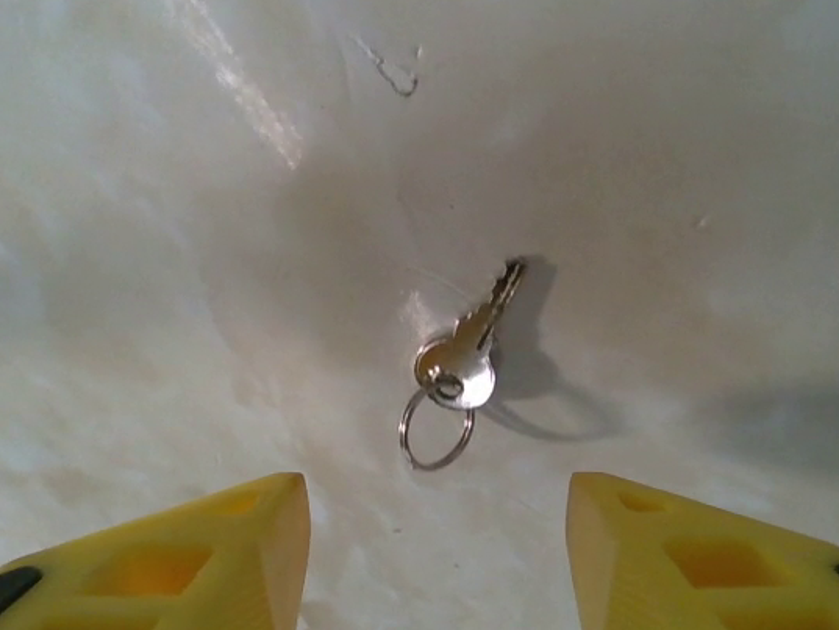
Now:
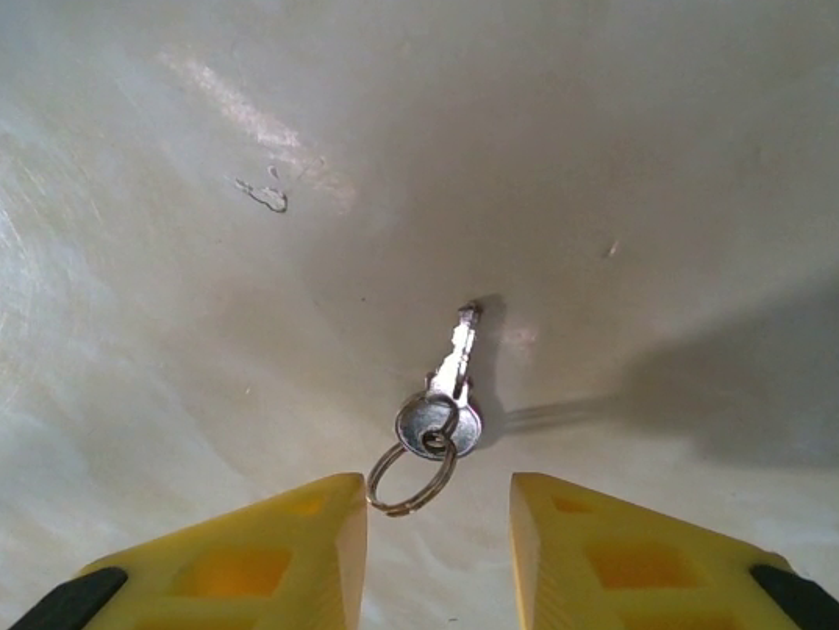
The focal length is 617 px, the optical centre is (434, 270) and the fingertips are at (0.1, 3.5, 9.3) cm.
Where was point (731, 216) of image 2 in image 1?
[812, 220]
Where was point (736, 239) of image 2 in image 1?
[807, 241]
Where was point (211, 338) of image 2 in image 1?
[264, 204]
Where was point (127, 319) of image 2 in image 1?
[170, 159]
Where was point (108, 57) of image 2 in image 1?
out of view
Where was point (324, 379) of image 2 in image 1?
[372, 276]
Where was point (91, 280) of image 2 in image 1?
[144, 105]
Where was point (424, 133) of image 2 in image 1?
[585, 62]
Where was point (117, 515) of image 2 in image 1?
[65, 370]
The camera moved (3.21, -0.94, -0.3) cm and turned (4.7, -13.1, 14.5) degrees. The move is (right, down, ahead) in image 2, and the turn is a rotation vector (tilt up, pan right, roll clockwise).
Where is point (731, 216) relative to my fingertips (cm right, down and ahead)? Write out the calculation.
In image 1: (812, 220)
Lens distortion: small
With the camera's turn undone = (812, 220) rotated by (-4.7, 13.1, -14.5) degrees = (1010, 136)
Disparity in x = 1010 - 731 = 279 px
Pixels from centre = 1010 - 434 = 576 px
Depth = (focal length * move right - pixels from centre * move ahead) / disparity = (617 * 3.21 - 576 * (-0.3)) / 279 = (1980.57 - (-172.8)) / 279 = 2153.37 / 279 = 7.7 cm
Right of the camera = (x - centre x) * depth / focal length = (731 - 434) * 7.7 / 617 = 3.7 cm
Down from the camera = (y - centre y) * depth / focal length = (216 - 270) * 7.7 / 617 = -0.7 cm
From the fingertips = (right, down, depth) - fingertips = (3.7, -0.7, 7.7) - (0.1, 3.5, 9.3) = (3.6, -4.2, -1.6) cm
Between the fingers? no
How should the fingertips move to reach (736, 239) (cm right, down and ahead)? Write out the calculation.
In image 1: (807, 241)
Lens distortion: small
With the camera's turn undone = (807, 241) rotated by (-4.7, 13.1, -14.5) degrees = (1012, 161)
Disparity in x = 1012 - 736 = 276 px
Pixels from centre = 1012 - 434 = 578 px
Depth = (focal length * move right - pixels from centre * move ahead) / disparity = (617 * 3.21 - 578 * (-0.3)) / 276 = (1980.57 - (-173.4)) / 276 = 2153.97 / 276 = 7.8 cm
Right of the camera = (x - centre x) * depth / focal length = (736 - 434) * 7.8 / 617 = 3.8 cm
Down from the camera = (y - centre y) * depth / focal length = (239 - 270) * 7.8 / 617 = -0.4 cm
From the fingertips = (right, down, depth) - fingertips = (3.8, -0.4, 7.8) - (0.1, 3.5, 9.3) = (3.7, -3.9, -1.5) cm
Between the fingers? no
